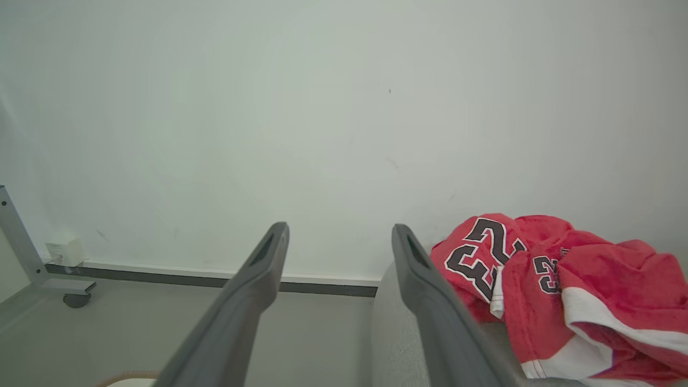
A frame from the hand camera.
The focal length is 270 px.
* **the point at <560, 317> distance from viewpoint:** 0.224 metres
* **the point at <173, 240> distance from viewpoint:** 0.798 metres
* **the point at <582, 122> distance from viewpoint:** 0.565 metres
* **the point at <482, 162> distance from viewpoint:** 0.624 metres
* **the point at <492, 56> distance from viewpoint:** 0.532 metres
* **the point at <475, 287> distance from viewpoint:** 0.276 metres
